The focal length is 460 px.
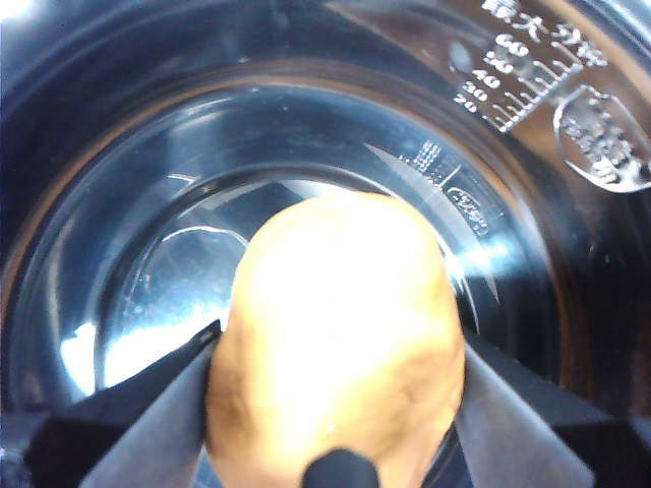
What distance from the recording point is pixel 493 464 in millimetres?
96

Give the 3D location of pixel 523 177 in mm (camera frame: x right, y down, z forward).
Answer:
(55, -19, 135)

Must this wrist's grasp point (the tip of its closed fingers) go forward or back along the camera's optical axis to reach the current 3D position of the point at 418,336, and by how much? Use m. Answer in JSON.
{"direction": "back", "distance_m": 0.041}

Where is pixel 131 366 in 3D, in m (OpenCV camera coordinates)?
(-0.075, 0.046, 0.172)

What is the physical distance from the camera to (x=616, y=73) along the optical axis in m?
0.097

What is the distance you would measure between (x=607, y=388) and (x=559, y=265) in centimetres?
3.6

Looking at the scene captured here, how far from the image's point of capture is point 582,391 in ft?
0.441

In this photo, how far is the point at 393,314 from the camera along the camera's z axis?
0.092m

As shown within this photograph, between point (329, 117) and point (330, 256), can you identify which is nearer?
point (330, 256)

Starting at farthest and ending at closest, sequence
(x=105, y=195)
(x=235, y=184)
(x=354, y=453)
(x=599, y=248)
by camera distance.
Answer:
(x=235, y=184) > (x=105, y=195) > (x=599, y=248) > (x=354, y=453)

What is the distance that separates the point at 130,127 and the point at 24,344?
0.077m

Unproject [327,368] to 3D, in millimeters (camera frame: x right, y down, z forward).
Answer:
(-1, 24, 87)

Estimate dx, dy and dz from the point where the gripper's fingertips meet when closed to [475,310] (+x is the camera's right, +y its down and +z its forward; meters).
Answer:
(0.051, -0.001, 0.031)

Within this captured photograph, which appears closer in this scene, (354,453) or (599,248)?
(354,453)

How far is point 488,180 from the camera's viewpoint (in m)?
0.146

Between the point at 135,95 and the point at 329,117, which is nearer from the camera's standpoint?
the point at 135,95

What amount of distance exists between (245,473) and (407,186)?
4.32 inches

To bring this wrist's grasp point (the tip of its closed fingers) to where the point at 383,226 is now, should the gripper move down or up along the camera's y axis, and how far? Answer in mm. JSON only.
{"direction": "up", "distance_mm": 29}

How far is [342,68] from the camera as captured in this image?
0.135m

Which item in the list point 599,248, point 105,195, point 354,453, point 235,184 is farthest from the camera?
point 235,184

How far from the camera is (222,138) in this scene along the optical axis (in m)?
0.159

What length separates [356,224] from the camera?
96 millimetres

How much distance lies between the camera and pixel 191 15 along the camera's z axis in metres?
0.114

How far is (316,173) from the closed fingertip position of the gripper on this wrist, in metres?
0.068

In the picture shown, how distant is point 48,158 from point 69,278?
4.6 cm

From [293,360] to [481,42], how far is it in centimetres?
8.5

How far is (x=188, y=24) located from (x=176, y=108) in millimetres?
32
